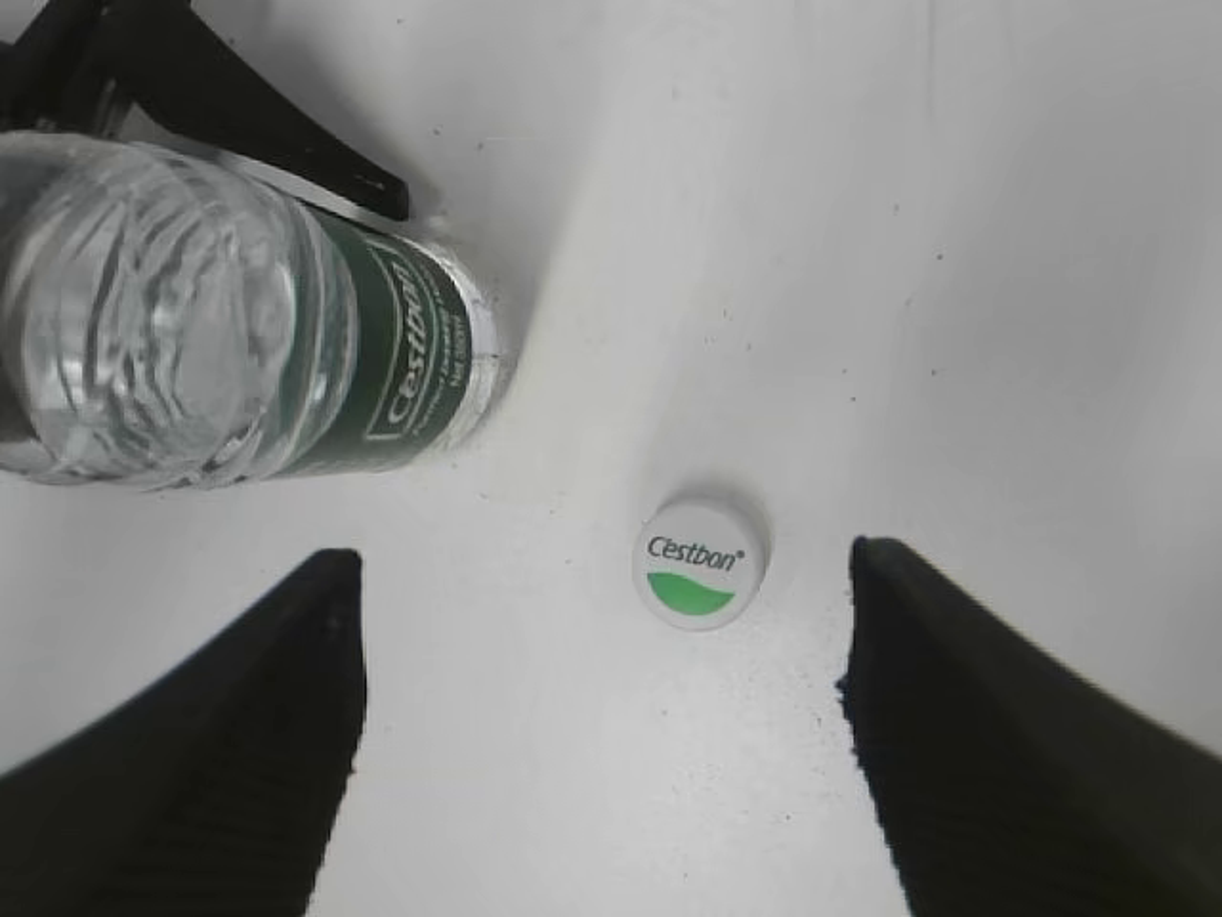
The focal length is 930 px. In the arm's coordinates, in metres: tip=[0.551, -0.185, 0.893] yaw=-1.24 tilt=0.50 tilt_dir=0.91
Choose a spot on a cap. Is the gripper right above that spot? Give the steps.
Cap: at (705, 558)
Spot straight below the gripper: (728, 520)
Error right in the image ≈ -0.005 m
Error up in the image ≈ -0.009 m
Image right, in the arm's axes = (cos(yaw), sin(yaw)) = (cos(-1.24), sin(-1.24)) = (0.325, -0.946)
Image up, in the arm's axes = (-sin(yaw), cos(yaw)) = (0.946, 0.325)
Move = error right × image right + error up × image up = -0.005 × (0.325, -0.946) + (-0.009) × (0.946, 0.325) = (-0.010, 0.002) m
New position = tip + move = (0.551, -0.185) + (-0.010, 0.002) = (0.541, -0.183) m
Distance to move = √((-0.010)² + 0.002²) = 0.010 m
Lined up (within 0.02 m)? 0.010 < 0.02, so yes
